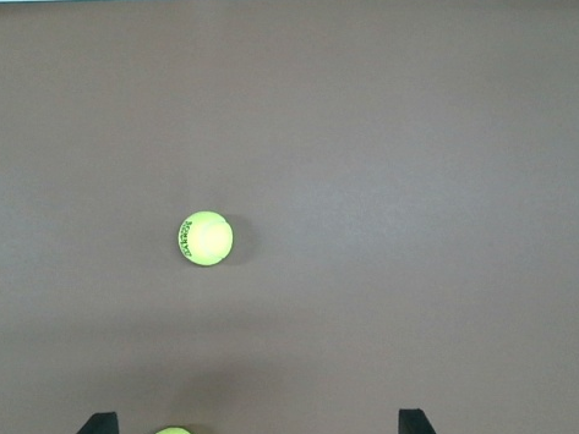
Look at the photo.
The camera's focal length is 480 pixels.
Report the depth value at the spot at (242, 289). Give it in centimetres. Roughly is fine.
62 centimetres
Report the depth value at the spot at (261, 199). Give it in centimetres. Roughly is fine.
63 centimetres
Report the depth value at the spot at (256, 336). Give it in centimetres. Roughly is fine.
62 centimetres
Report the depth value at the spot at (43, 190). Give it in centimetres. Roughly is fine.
63 centimetres
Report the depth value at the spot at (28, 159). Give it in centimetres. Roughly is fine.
63 centimetres
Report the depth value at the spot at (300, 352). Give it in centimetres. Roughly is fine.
61 centimetres
